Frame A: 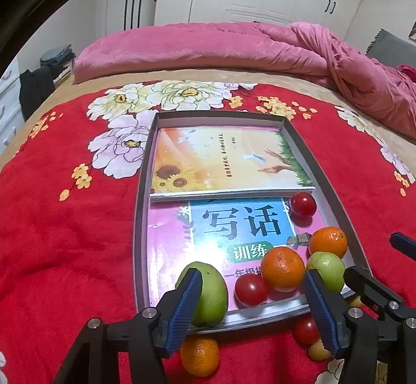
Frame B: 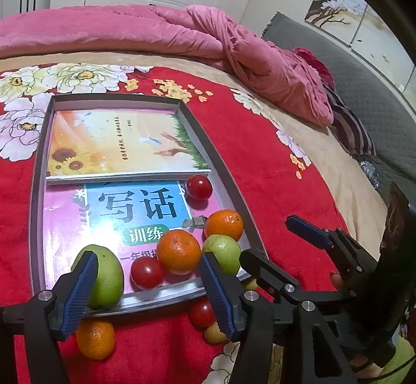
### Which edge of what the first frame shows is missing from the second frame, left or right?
left

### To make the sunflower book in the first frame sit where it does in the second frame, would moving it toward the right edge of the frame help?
no

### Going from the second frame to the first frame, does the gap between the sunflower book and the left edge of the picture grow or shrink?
grow

